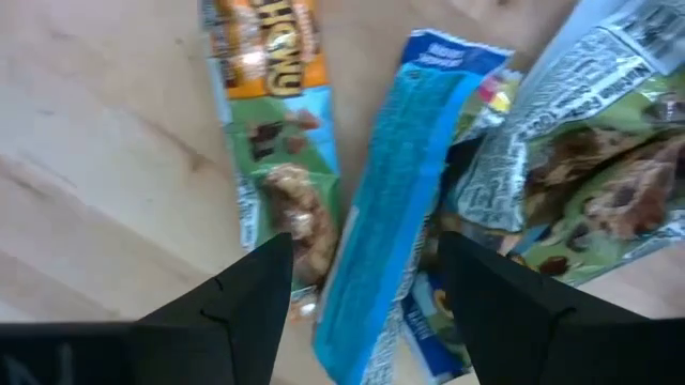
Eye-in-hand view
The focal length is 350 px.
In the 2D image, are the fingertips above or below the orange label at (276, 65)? Below
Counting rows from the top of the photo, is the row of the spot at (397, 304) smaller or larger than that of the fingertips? Larger
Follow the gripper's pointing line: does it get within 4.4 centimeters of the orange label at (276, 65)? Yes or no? No
